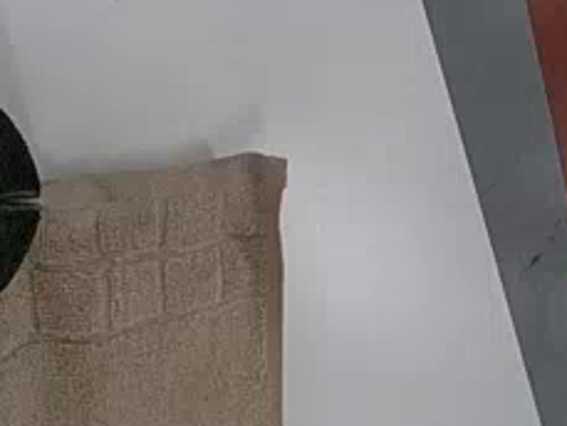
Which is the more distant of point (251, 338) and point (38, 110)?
point (251, 338)
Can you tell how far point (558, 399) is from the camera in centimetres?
240.6
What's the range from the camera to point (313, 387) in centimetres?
32.0
